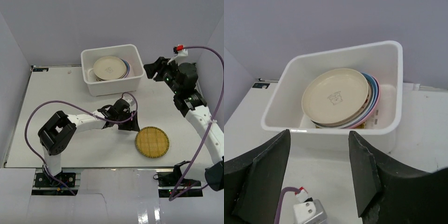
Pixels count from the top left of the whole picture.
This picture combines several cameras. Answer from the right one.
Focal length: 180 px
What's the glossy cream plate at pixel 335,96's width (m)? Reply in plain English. From the image, the width of the glossy cream plate at pixel 335,96 is estimated at 0.193 meters.
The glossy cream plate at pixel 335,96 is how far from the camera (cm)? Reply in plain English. In camera coordinates, the glossy cream plate at pixel 335,96 has a depth of 52.9 centimeters.
